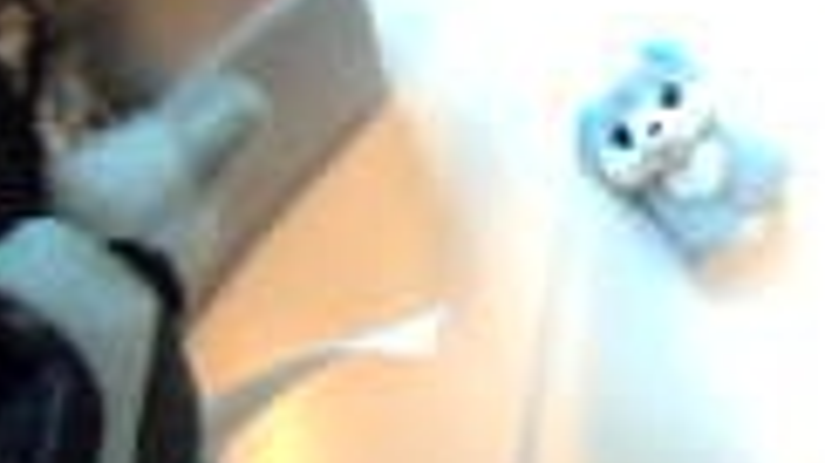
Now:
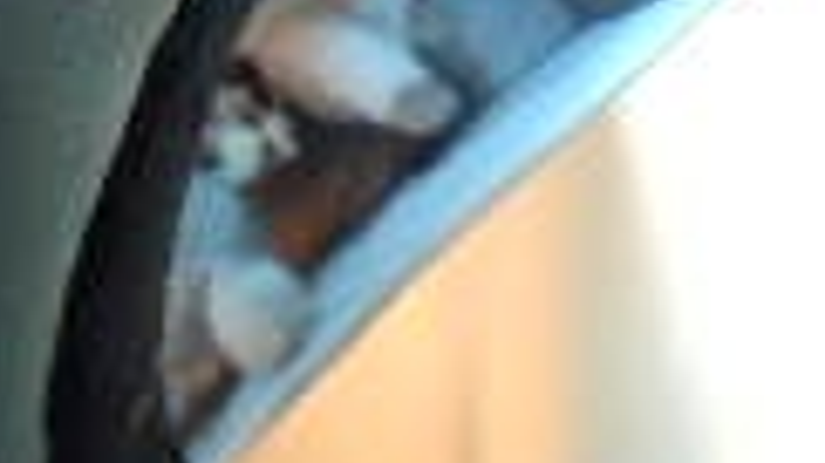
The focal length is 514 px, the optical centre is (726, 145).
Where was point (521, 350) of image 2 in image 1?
[374, 405]
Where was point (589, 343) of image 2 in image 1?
[441, 398]
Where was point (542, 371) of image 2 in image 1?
[397, 427]
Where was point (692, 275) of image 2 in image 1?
[540, 320]
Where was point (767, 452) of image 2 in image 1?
out of view
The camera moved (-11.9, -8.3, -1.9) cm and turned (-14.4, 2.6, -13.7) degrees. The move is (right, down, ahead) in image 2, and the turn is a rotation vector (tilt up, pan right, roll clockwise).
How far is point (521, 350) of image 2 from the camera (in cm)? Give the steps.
Same point in image 1: (374, 405)
Lens distortion: too large to triangulate
Depth by eye ≈ 27.1 cm
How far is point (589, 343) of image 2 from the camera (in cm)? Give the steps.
Same point in image 1: (441, 398)
Lens distortion: too large to triangulate
Depth by eye ≈ 29.2 cm
